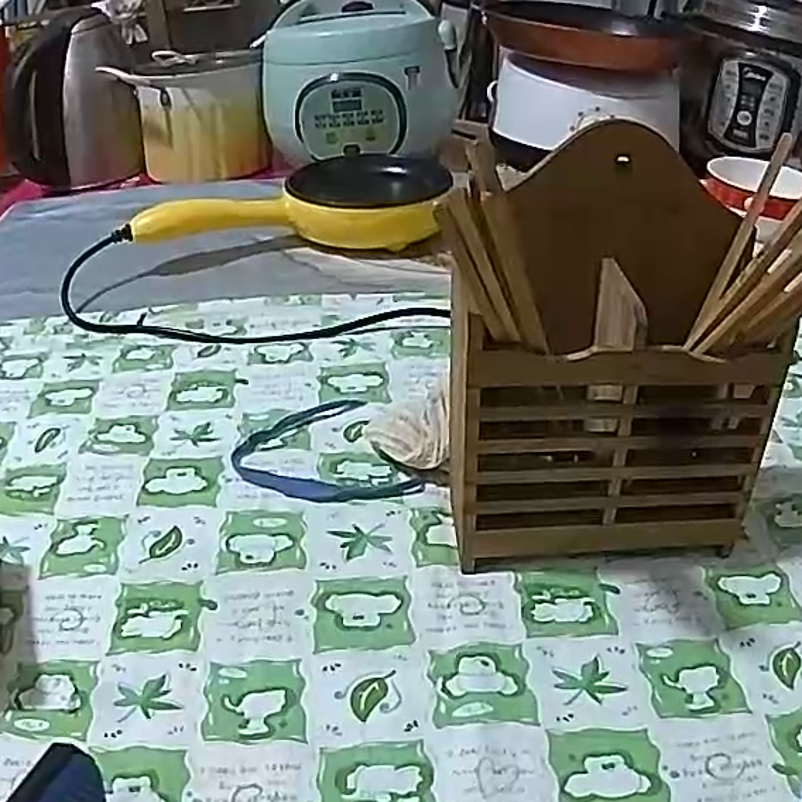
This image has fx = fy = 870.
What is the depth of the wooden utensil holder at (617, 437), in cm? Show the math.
Real size ≈ 19.1 cm
Opposite edges: (567, 558), (690, 173)
Apparent size = √((690 − 567)² + (558 − 173)²) = 404 px
Depth = focal length × real size / apparent size = 870 × 19.1 / 404 = 41.1 cm
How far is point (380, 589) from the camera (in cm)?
40.1
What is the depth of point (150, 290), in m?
0.64
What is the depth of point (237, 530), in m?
0.42
